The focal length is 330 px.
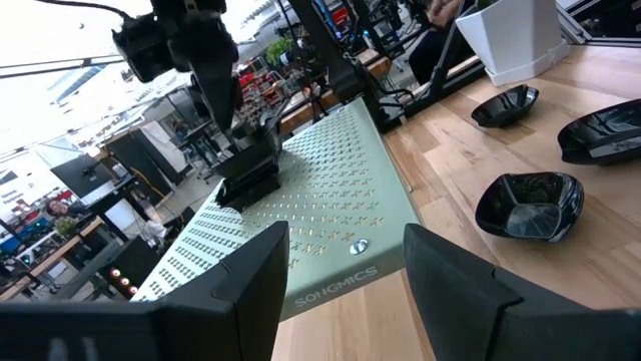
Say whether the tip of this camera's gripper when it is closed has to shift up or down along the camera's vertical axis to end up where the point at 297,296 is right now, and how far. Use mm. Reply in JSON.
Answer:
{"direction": "down", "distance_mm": 38}

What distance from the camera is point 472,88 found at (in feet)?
2.154

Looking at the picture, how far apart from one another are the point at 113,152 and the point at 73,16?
5.365ft

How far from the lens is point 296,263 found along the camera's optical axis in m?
0.180

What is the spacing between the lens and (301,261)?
7.10 inches

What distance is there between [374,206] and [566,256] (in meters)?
0.189

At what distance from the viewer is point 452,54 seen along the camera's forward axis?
659 millimetres

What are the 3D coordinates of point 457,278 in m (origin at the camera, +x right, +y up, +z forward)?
(0.031, -0.022, 0.073)

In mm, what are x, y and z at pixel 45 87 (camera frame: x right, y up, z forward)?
(-3355, 1144, 3876)

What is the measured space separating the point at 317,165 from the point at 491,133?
0.313 m

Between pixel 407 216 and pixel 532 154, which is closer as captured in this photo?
pixel 407 216

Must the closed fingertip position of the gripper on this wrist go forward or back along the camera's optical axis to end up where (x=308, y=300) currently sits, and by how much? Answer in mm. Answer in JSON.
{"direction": "forward", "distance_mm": 54}

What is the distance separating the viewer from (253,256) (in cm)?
7.7

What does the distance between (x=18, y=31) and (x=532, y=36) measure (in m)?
4.759

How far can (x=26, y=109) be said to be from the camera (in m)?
3.729

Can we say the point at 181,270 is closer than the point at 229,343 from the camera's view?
No

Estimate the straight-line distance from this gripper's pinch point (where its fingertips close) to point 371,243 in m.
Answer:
0.052

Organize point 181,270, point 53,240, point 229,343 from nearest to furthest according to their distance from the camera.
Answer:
point 229,343
point 181,270
point 53,240

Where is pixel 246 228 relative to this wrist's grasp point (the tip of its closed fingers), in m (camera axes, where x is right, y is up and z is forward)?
(-0.072, -0.018, 0.155)

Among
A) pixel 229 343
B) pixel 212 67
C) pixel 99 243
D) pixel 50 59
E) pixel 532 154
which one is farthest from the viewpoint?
pixel 50 59

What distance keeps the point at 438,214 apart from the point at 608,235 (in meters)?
0.164

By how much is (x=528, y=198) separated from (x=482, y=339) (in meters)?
0.291

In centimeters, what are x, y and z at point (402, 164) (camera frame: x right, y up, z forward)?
(13.6, 3.0, 56.0)

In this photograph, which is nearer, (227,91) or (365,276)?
(365,276)

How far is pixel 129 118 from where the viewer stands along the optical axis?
14.437ft

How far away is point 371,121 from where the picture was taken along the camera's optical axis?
1.042 feet

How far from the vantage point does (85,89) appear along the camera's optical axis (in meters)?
4.115
